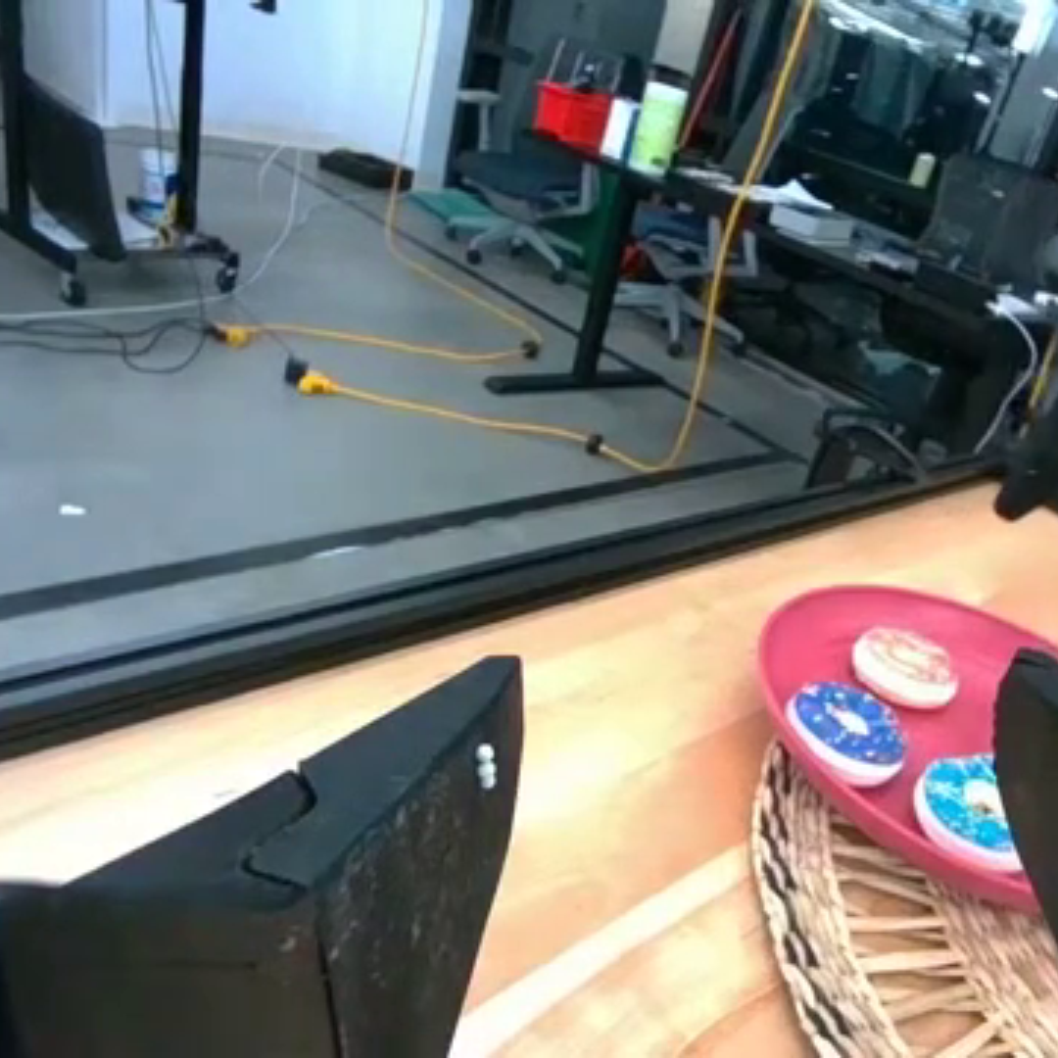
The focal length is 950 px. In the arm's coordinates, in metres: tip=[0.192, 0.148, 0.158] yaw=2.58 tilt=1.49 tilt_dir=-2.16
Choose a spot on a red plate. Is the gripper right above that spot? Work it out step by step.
Red plate: at (830, 653)
Spot straight below the gripper: below the image
Offset right in the image ~ 0.109 m
Offset up in the image ~ 0.288 m
Image right, in the arm's axes = (cos(yaw), sin(yaw)) = (cos(2.58), sin(2.58)) = (-0.846, 0.533)
Image up, in the arm's axes = (-sin(yaw), cos(yaw)) = (-0.533, -0.846)
Move = offset right * image right + offset up * image up = 0.109 * (-0.846, 0.533) + 0.288 * (-0.533, -0.846) = (-0.246, -0.186) m
New position = tip + move = (0.192, 0.148) + (-0.246, -0.186) = (-0.054, -0.038) m
Distance to move = sqrt((-0.246)**2 + (-0.186)**2) = 0.308 m
Lined up (within 0.02 m)? 0.308 >= 0.02, so no
